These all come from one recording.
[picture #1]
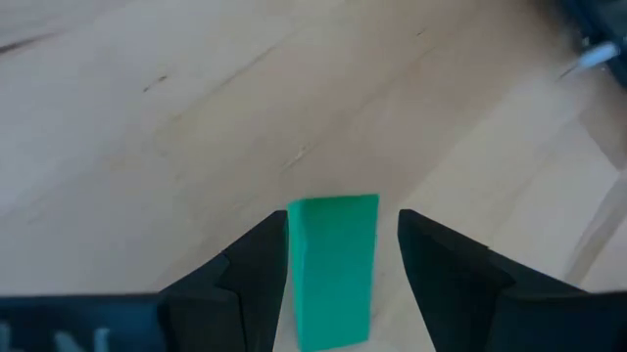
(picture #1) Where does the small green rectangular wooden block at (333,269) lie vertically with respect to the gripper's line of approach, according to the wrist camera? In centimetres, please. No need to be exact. A correction of 2cm down.
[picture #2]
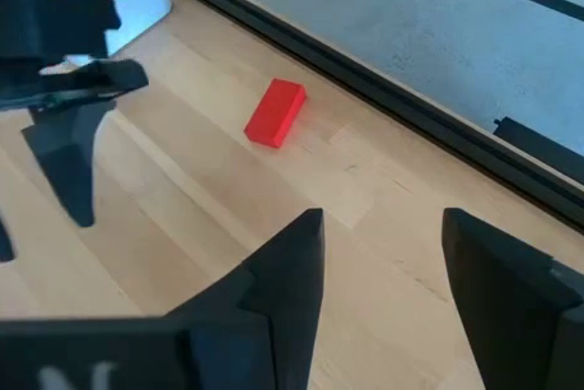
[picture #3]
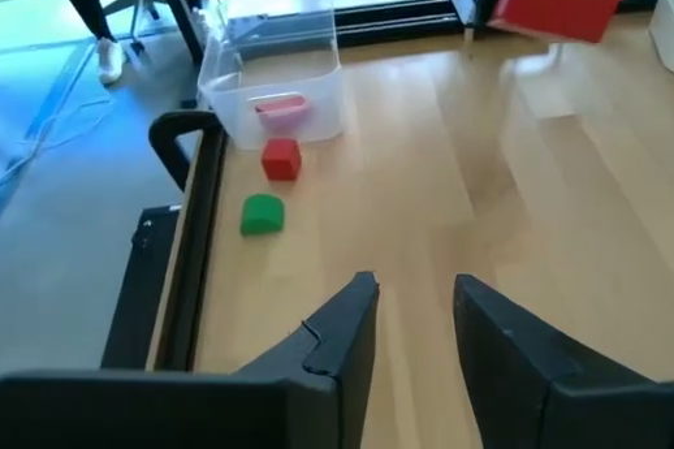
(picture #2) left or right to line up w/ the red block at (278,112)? Left for the red block at (278,112).
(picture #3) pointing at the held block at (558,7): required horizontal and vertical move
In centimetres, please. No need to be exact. Slide 4cm right and 7cm up.
